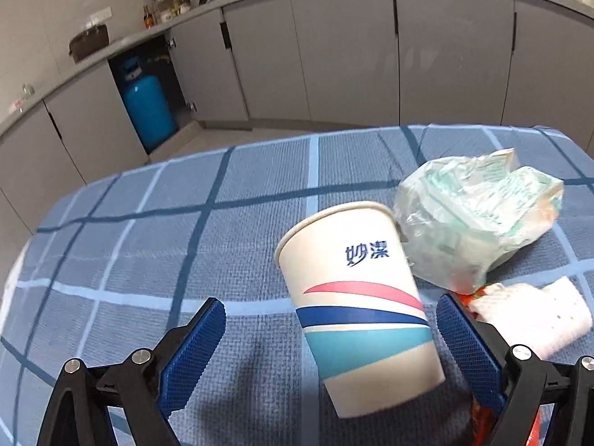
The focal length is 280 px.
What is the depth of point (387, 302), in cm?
10.6
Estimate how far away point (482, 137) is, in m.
0.280
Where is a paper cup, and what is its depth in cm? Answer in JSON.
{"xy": [358, 304], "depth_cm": 10.6}
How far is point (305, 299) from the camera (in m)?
0.117
